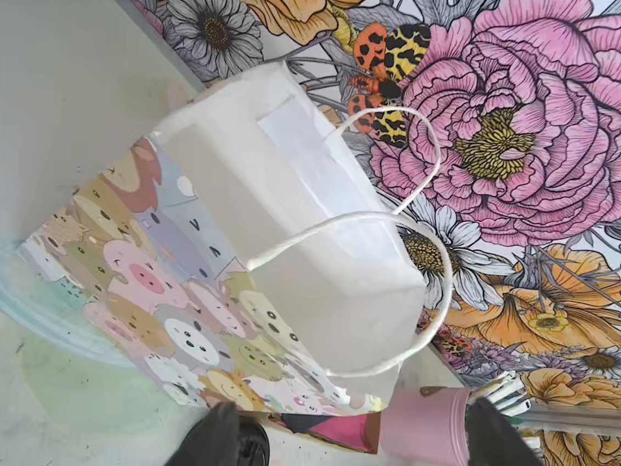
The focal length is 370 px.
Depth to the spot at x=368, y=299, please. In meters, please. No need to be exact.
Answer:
0.33m
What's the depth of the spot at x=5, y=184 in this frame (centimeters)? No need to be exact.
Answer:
35cm
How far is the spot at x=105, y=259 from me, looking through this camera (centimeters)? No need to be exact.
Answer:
27cm
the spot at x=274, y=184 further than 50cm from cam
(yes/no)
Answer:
No
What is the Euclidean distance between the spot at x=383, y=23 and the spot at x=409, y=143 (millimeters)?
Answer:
145mm
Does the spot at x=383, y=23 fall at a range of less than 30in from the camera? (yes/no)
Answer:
Yes
